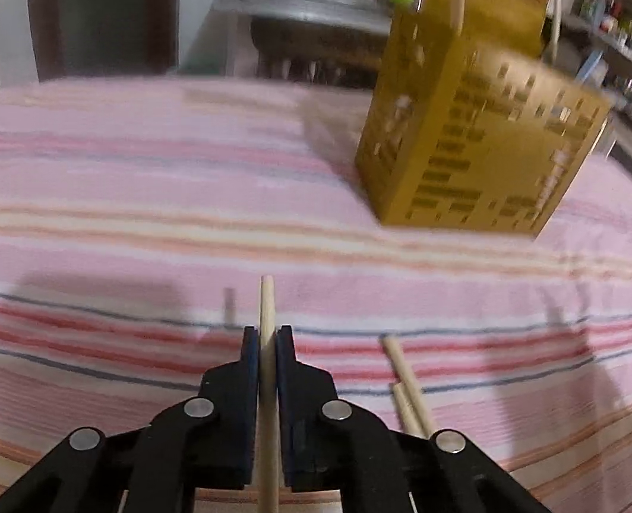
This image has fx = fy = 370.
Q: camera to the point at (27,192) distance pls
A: I'd estimate 17.6 centimetres.
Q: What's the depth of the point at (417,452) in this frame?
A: The camera is 6.8 centimetres from the point at (417,452).
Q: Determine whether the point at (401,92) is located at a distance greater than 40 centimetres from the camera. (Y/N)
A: N.
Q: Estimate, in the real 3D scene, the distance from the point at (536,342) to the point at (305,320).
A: Close to 14.1 centimetres.
